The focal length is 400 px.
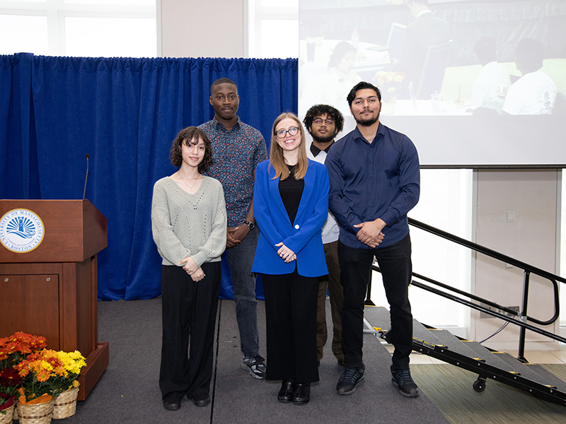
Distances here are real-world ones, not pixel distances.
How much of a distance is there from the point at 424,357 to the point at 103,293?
3.46 meters

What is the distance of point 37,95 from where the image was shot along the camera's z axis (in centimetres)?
411

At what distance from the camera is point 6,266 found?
1965 millimetres

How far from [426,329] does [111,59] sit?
3990 mm

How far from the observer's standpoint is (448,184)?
4689 millimetres

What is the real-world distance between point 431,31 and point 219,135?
6.82 ft

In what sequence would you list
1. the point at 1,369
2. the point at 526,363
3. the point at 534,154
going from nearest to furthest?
the point at 1,369
the point at 534,154
the point at 526,363

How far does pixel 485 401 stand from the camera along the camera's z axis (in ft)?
11.4

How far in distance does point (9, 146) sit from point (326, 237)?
11.9ft

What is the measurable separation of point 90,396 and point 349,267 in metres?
1.47

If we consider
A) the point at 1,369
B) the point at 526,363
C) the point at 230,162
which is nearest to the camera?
the point at 1,369

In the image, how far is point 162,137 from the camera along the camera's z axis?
165 inches

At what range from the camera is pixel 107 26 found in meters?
4.45

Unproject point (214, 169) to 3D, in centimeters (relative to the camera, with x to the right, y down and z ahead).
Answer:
(-39, -24, 230)

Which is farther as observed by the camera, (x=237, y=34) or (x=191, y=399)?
(x=237, y=34)

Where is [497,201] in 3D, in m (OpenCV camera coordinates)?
(2.40, -0.12, 4.46)

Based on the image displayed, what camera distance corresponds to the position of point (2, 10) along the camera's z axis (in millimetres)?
4395

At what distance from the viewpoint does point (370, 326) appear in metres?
2.94

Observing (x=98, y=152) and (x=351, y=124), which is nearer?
(x=351, y=124)

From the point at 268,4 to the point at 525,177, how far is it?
3.42m

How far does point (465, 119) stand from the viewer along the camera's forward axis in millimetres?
3239

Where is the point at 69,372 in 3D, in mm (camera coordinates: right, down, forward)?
(-954, 718, 1839)

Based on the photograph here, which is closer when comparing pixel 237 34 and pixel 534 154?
pixel 534 154
